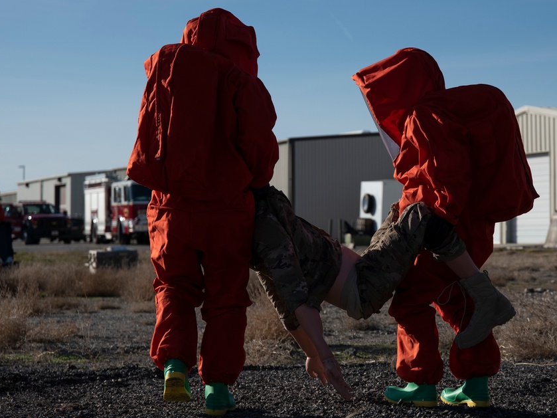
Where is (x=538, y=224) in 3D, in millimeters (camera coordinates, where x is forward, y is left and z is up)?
(24793, -8632, -505)

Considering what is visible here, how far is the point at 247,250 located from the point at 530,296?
6.90 m

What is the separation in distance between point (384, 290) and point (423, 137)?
71cm

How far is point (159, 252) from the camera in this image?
3414 mm

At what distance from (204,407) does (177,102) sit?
4.82 ft

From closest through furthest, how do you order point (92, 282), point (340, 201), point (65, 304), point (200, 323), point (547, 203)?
1. point (200, 323)
2. point (65, 304)
3. point (92, 282)
4. point (547, 203)
5. point (340, 201)

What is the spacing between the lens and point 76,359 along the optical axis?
220 inches

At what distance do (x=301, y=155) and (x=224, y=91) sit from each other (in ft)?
87.4

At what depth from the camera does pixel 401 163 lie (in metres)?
3.55

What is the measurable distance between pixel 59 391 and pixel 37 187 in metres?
50.8

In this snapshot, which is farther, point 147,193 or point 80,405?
point 147,193

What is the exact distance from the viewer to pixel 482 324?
334 centimetres

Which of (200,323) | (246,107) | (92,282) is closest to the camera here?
(246,107)

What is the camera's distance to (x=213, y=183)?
11.1 feet

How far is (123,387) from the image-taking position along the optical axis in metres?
4.27

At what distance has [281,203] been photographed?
3.51 metres

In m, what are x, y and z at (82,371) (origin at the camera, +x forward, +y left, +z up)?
(4.79, 1.27, -1.05)

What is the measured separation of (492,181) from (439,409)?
3.57 feet

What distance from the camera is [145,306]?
8.93 m

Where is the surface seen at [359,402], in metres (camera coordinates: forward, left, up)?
(3.66, -0.40, -0.95)

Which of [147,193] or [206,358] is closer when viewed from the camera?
[206,358]

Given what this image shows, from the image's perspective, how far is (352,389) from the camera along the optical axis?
3.98m

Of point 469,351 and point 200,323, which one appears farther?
point 200,323
